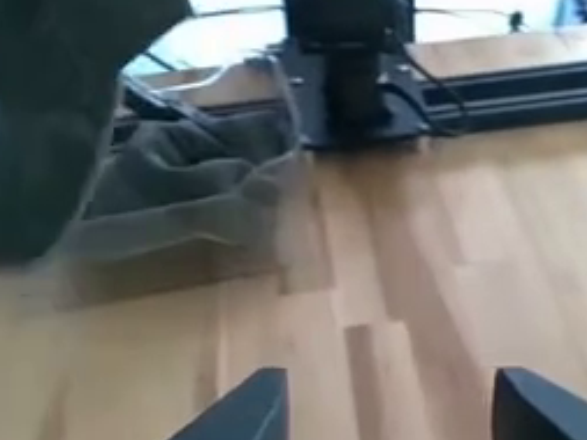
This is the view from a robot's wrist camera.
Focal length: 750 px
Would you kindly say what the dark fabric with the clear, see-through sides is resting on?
The dark fabric and its see-through container are on the wooden surface.

Give me the depth of the spot at pixel (534, 286). Use centimetres. Leave out the unit.
54.2

Measure how far the spot at pixel (541, 228) and the spot at pixel (534, 286) are from each other. Use centimetres. Leave out the unit.
6.6

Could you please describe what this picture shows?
A slightly blurry view of a light wooden surface with dark fabric in a see-through container on the left, black equipment with cables and a long black bar at the back, and two dark gripper fingers at the bottom edge.

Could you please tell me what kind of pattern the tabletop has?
Wood grain in joined strips

Please compute the straight-line distance between the point seen at (40, 47) and the spot at pixel (539, 40). Use centimetres. Leave out the unit.
59.0

How far away does the point seen at (40, 47) sit from the point where this was shot? Use centimetres. Leave out the unit.
37.3

